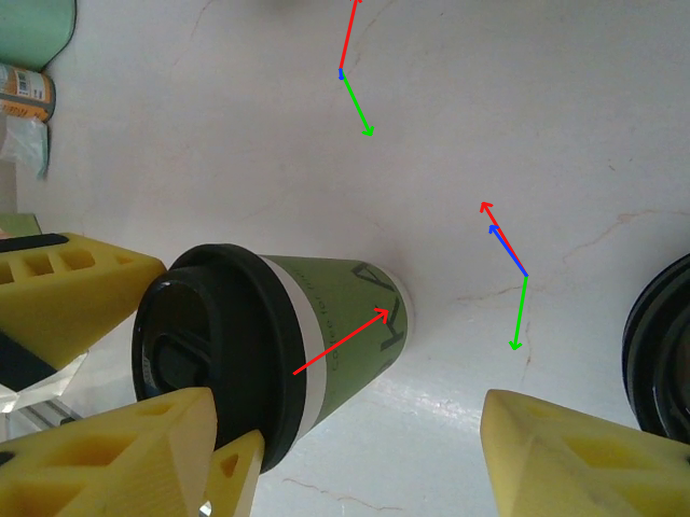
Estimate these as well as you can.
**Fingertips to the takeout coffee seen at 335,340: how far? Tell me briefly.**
roughly 2.5 inches

